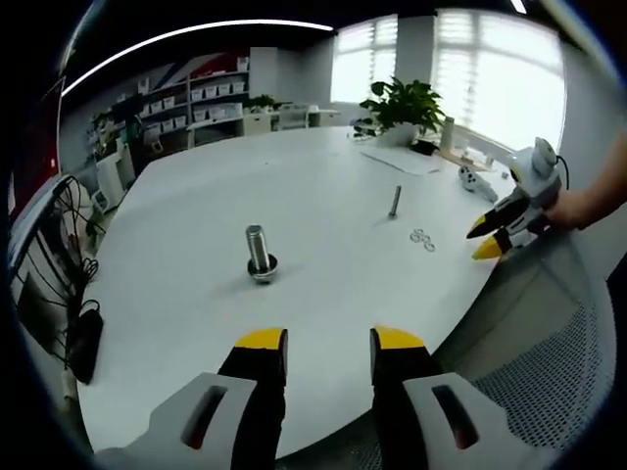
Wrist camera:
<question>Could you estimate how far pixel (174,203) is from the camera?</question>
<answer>1.2 ft.</answer>
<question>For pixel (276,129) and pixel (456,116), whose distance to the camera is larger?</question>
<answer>Pixel (276,129).</answer>
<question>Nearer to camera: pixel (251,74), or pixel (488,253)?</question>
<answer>Pixel (488,253).</answer>
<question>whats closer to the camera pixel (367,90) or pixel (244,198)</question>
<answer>Pixel (244,198).</answer>
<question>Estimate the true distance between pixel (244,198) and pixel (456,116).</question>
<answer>8.7 ft.</answer>
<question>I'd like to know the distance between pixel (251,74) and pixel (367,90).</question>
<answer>8.9 ft.</answer>
